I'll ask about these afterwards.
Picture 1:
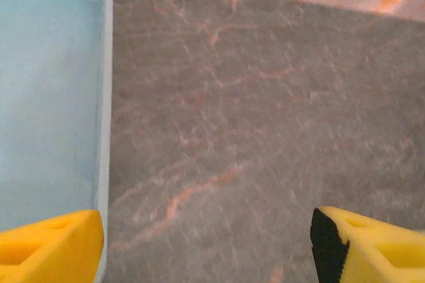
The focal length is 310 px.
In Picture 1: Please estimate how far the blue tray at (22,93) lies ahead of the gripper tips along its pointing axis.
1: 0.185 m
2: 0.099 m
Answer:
1
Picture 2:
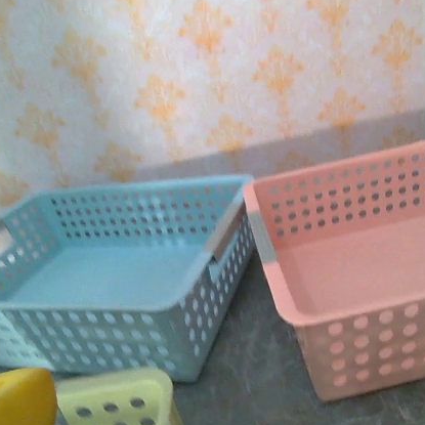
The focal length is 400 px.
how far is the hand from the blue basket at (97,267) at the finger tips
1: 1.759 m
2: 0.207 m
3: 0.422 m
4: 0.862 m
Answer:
3
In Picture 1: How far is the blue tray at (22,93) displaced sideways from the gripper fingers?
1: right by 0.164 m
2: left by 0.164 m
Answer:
2
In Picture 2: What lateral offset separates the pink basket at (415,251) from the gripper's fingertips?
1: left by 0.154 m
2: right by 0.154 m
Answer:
2
